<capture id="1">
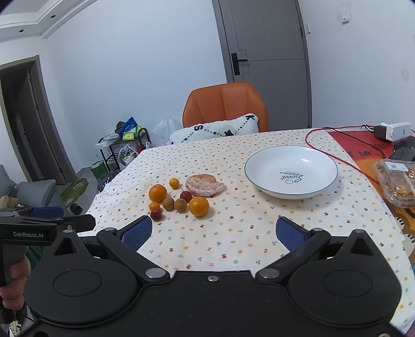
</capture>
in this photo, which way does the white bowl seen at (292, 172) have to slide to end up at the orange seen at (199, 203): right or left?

left

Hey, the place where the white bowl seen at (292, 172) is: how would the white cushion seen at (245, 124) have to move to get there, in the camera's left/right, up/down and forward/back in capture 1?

right 1.1 centimetres, down 24.9 centimetres, back 56.8 centimetres

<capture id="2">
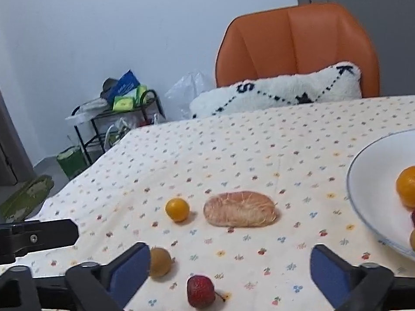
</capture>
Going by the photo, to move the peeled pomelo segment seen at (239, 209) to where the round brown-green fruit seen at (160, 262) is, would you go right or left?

left

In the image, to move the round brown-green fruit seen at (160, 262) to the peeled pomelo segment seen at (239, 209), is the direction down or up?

up

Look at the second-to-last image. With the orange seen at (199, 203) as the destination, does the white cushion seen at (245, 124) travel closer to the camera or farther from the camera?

closer

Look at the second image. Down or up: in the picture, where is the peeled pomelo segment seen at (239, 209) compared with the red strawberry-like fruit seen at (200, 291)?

up

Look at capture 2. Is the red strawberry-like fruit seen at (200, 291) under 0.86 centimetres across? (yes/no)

no

